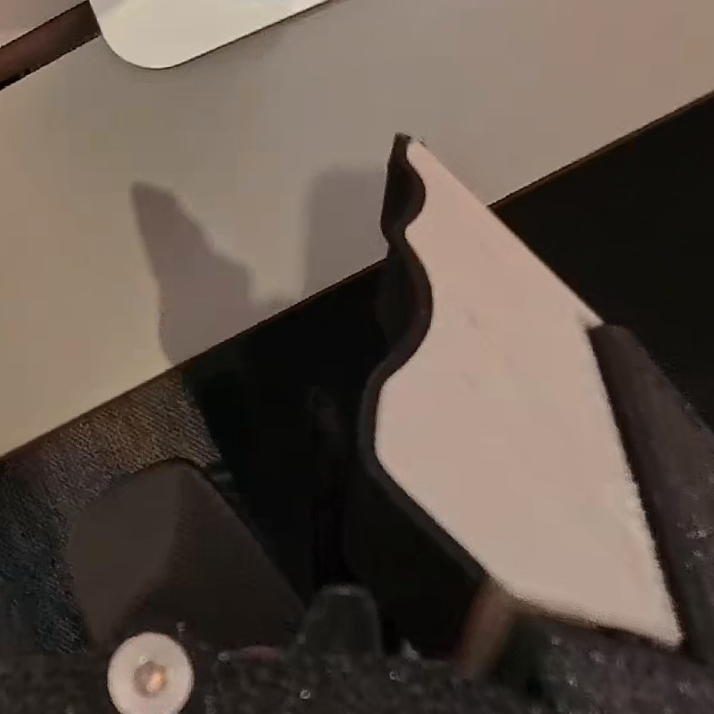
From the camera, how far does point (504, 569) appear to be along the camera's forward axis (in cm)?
7.2

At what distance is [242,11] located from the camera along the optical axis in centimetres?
31.4

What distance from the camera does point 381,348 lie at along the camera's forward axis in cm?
44.9

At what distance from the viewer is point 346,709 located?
0.057 m

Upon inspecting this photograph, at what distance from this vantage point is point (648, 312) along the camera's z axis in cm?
55.7

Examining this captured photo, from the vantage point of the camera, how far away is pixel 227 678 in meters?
0.056

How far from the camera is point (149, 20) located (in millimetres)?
309
